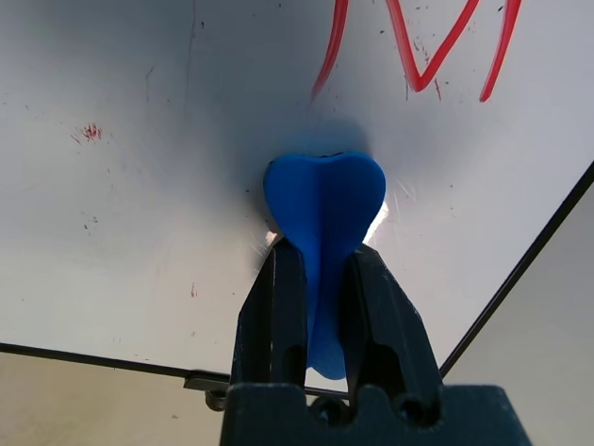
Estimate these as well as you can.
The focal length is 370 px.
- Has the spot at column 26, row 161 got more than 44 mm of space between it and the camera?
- yes
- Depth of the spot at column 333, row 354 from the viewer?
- approximately 115 mm
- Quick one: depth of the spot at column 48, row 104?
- approximately 99 mm
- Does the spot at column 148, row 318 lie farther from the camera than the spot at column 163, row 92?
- yes
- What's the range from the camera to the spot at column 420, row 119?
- approximately 113 mm
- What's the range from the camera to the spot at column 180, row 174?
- approximately 115 mm
